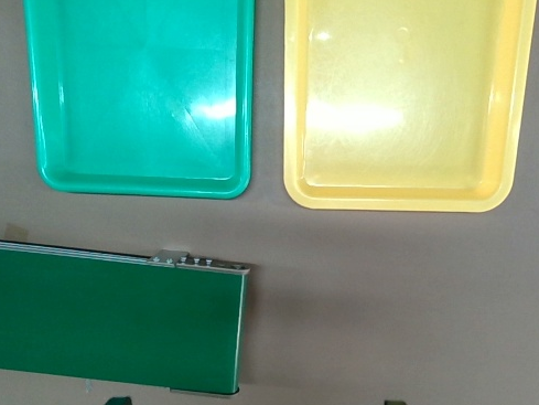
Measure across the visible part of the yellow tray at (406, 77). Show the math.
Real size ~ 26.3 cm
Opposite edges: (286, 98), (523, 100)
Size in pixels = sqrt((523 - 286)**2 + (100 - 98)**2) = 237 px
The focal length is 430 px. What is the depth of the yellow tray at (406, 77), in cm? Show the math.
Distance = focal length * real size / size in pixels = 430 * 26.3 / 237 = 47.7 cm
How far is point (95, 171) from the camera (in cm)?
52.5
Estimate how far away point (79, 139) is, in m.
0.517
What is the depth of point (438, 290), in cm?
54.7
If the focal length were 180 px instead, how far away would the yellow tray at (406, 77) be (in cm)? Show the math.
Distance = focal length * real size / size in pixels = 180 * 26.3 / 237 = 20.0 cm
